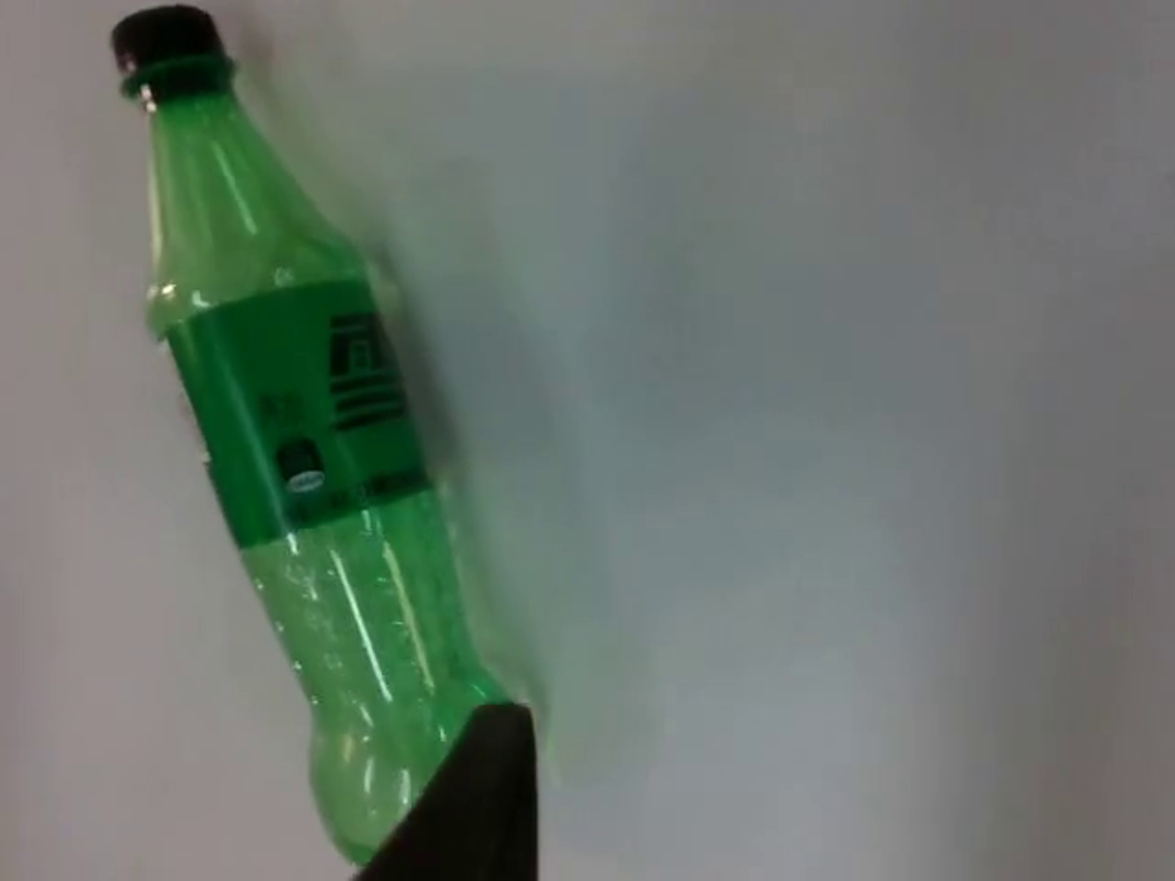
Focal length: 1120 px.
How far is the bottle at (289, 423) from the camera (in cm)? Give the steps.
Real size ≈ 5.4 cm
Opposite edges: (206, 453), (402, 385)
Size in pixels = √((402 - 206)² + (453 - 385)²) = 207 px
Distance from the camera = focal length · real size / size in pixels = 1120 · 5.4 / 207 = 29.2 cm
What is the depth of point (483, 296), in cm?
33.1
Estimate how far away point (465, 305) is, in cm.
33.2
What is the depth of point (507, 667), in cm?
34.2
